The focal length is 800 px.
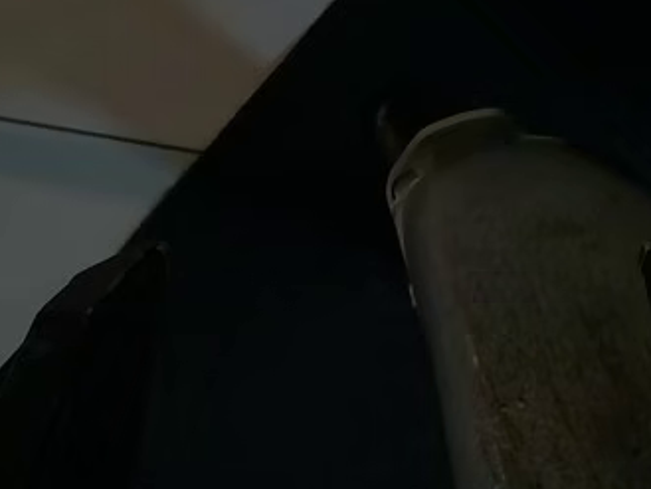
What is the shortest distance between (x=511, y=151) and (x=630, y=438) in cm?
12.5

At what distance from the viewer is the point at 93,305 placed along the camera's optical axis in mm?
86

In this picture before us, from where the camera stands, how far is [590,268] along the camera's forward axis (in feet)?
0.448

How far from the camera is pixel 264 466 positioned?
1.417 ft

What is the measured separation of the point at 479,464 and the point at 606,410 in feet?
0.065

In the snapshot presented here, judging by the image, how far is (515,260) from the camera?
0.485 ft

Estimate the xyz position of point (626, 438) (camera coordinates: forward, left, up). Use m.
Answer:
(0.106, -0.040, -0.026)

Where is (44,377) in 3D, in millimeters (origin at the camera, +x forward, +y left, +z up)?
(78, 27, -13)

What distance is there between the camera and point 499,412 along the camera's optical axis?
0.120 metres

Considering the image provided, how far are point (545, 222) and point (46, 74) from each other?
329mm

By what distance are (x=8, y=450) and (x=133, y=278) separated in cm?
2.9

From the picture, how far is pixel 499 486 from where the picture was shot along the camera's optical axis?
111mm

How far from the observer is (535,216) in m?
0.160

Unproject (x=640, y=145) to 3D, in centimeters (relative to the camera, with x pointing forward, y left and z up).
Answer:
(41.0, -16.5, 5.2)

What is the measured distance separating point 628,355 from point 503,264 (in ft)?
0.119

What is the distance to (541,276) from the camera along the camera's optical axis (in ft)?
0.460

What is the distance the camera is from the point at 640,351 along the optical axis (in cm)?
11.7

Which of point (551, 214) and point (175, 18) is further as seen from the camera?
point (175, 18)

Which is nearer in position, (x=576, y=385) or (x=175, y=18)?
(x=576, y=385)
